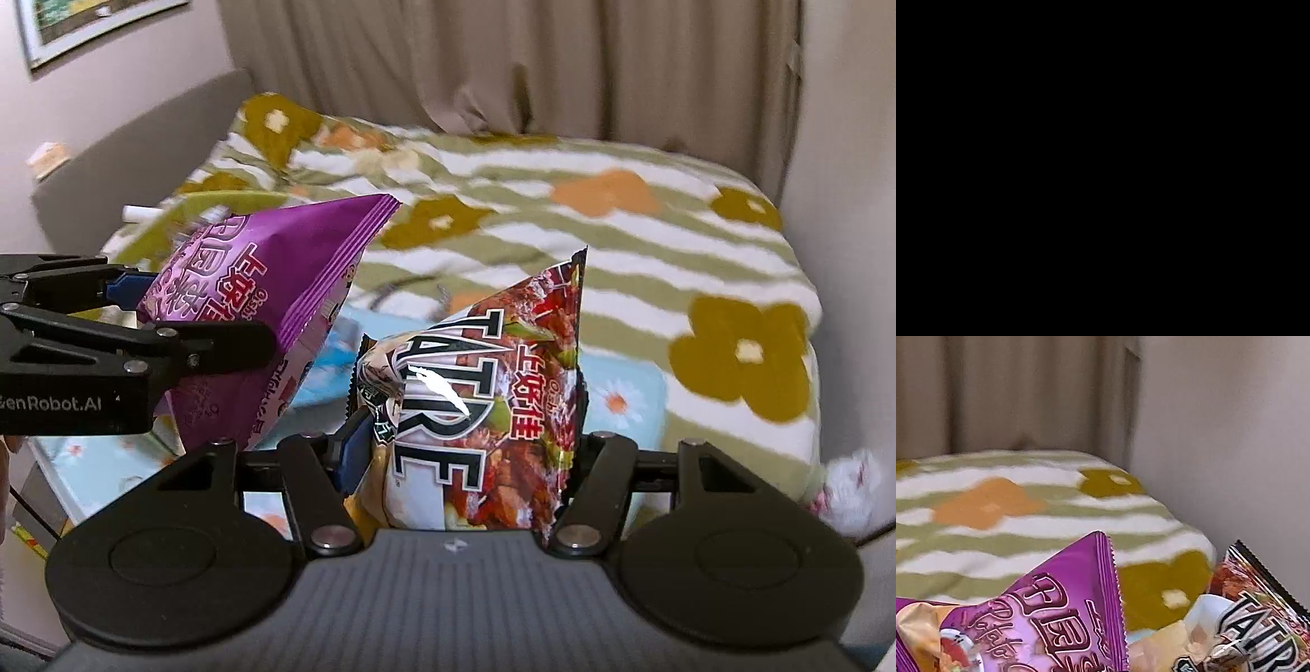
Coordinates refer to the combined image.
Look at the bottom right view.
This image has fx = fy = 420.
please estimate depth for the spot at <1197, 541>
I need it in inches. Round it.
38 inches
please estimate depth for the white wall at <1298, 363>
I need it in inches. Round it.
34 inches
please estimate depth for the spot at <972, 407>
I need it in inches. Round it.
55 inches
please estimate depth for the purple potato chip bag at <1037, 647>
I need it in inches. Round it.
5 inches
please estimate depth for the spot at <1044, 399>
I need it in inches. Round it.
57 inches
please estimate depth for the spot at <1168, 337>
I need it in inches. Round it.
51 inches
